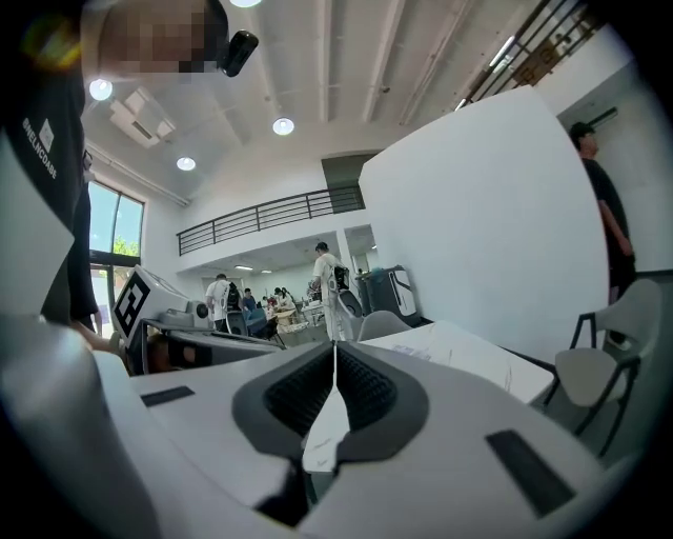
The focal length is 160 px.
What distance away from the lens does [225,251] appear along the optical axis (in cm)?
390.5

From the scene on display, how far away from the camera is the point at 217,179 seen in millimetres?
3852

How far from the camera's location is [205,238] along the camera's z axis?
12.600 ft

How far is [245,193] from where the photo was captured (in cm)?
396.9

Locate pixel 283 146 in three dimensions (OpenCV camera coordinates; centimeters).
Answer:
(-165.2, -361.0, 403.5)

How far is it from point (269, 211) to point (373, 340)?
14.134 ft

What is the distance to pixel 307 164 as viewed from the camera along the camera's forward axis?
4173 millimetres

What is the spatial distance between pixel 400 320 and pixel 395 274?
54.81 inches

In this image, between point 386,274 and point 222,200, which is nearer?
point 386,274

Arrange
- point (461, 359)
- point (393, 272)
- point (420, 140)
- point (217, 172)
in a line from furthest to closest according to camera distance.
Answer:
point (217, 172), point (393, 272), point (420, 140), point (461, 359)

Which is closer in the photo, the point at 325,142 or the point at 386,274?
the point at 386,274

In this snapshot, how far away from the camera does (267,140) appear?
12.925 feet

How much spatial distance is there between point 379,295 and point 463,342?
6.465 feet

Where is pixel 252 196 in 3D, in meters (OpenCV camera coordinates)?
(-2.410, -1.966, 3.995)

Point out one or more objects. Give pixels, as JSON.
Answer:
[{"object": "bystander", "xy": [604, 210]}]

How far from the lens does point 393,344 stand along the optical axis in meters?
0.71

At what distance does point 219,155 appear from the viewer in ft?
12.29

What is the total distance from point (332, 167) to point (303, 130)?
5.353ft
